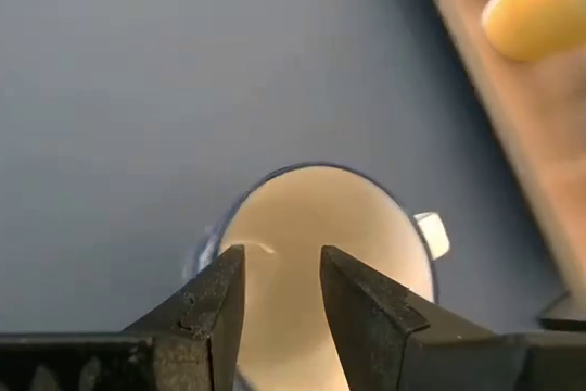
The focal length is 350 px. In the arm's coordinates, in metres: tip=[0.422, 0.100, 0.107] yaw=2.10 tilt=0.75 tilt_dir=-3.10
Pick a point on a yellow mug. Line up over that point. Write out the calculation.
Yellow mug: pixel (534, 27)
Going straight down, the gripper lands at: (197, 281)
Offset right in the image ≈ 0.225 m
Offset up in the image ≈ 0.185 m
Image right, in the arm's axes = (cos(yaw), sin(yaw)) = (cos(2.10), sin(2.10)) = (-0.505, 0.863)
Image up, in the arm's axes = (-sin(yaw), cos(yaw)) = (-0.863, -0.505)
Move = offset right × image right + offset up × image up = 0.225 × (-0.505, 0.863) + 0.185 × (-0.863, -0.505) = (-0.273, 0.101) m
Target = tip + move = (0.422, 0.100) + (-0.273, 0.101) = (0.149, 0.201) m
Length of the move = √((-0.273)² + 0.101²) = 0.291 m
Lined up to begin with (within 0.02 m)? 0.291 ≥ 0.02, so no
